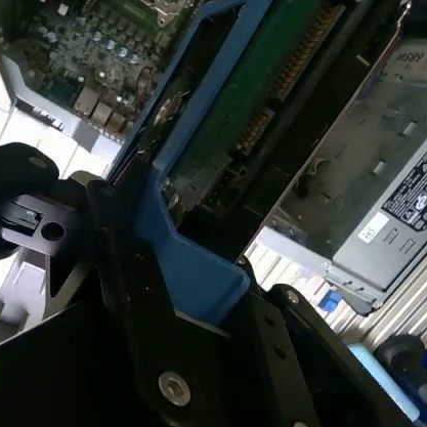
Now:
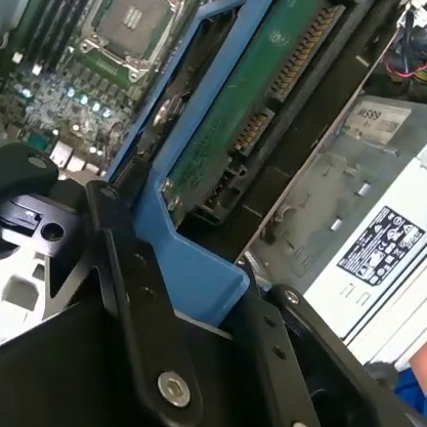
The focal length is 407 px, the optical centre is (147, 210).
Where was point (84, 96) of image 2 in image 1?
[111, 41]
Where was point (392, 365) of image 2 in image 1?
[418, 337]
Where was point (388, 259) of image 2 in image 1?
out of view
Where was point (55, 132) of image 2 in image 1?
[81, 79]
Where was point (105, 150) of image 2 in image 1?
[132, 100]
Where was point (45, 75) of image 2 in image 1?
[71, 17]
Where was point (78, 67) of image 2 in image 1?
[105, 9]
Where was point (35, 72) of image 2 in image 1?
[61, 12]
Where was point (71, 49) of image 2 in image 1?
out of view
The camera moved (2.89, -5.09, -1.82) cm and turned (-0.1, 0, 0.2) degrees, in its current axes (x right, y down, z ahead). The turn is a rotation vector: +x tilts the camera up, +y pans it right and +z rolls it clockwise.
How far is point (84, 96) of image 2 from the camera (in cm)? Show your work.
Same point in image 1: (111, 41)
Lens distortion: small
Corrected for the turn = (111, 41) rotated by (0.1, 0, -0.2) degrees = (110, 40)
Parallax in y = 40 - 96 = -56 px
Pixels from centre = 40 - 210 = -170 px
Depth = (focal length * move down - pixels from centre * move ahead) / parallax = (407 * (-5.09) - (-170) * (-1.82)) / (-56) = (-2071.63 - 309.4) / (-56) = -2381.03 / (-56) = 42.5 cm
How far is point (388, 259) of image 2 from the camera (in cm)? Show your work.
Same point in image 1: out of view, so can't triangulate
Estimated depth: about 35.3 cm
